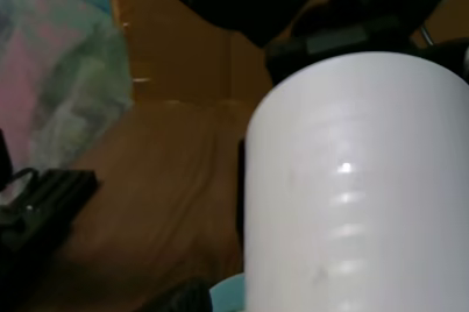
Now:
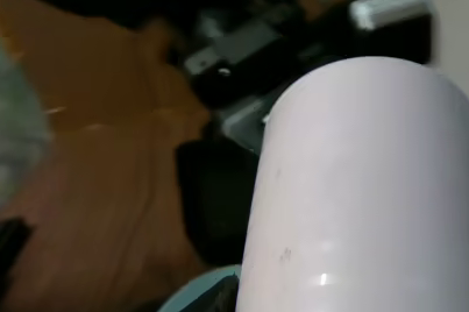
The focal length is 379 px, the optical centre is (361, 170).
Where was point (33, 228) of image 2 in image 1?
[100, 184]
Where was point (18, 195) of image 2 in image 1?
[92, 150]
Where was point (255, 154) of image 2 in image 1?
moved
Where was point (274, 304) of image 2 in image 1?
moved
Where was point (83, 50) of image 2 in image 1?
[180, 32]
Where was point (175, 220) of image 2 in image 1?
[225, 211]
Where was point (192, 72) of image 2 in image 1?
moved
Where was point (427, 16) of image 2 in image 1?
moved
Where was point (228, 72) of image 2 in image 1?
moved
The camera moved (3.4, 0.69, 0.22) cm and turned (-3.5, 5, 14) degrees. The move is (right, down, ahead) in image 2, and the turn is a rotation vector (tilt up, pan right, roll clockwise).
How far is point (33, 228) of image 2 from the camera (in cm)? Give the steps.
Match in image 1: (100, 184)
Lens distortion: too large to triangulate
Depth by eye ≈ 51.4 cm
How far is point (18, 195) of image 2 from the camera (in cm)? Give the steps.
Match in image 1: (92, 150)
Lens distortion: too large to triangulate
Depth by eye ≈ 59.1 cm
